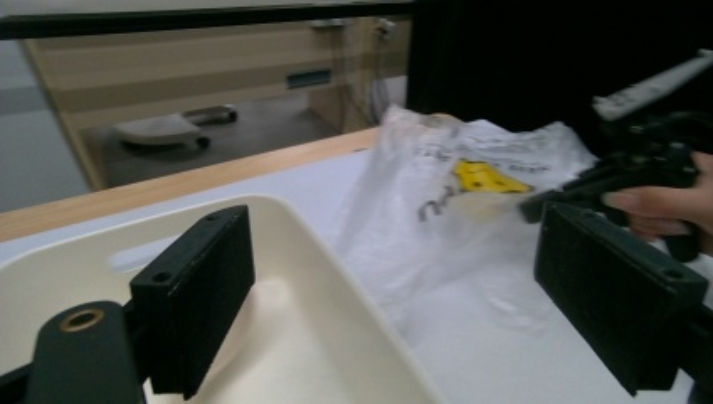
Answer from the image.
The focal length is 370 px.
Query: Say the depth of the spot at (629, 221). A rough figure will do.
Result: About 33 cm.
Query: depth from camera for the spot at (486, 334)
A rough figure will do.
Result: 31 cm.
Query: Out of the spot at (380, 266) and the spot at (49, 74), which one is the farther away?
Result: the spot at (49, 74)
Query: What's the distance from my viewpoint to the spot at (121, 194)? A rough figure will do.
Result: The camera is 48 cm from the spot at (121, 194).
